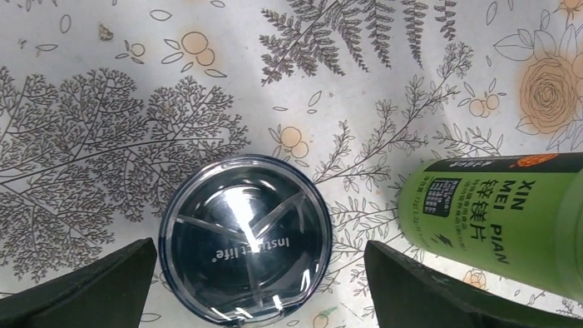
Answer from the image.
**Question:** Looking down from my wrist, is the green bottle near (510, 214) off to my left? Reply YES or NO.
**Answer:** NO

